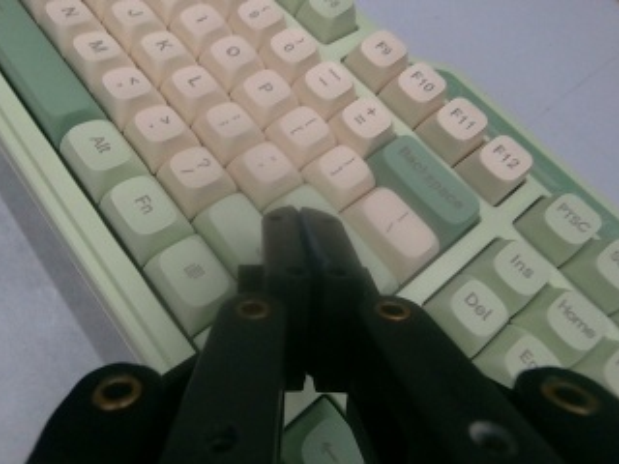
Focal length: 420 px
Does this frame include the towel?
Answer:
No.
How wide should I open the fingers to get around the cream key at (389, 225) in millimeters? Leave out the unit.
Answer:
18
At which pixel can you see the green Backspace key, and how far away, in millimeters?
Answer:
(422, 182), 129 millimetres
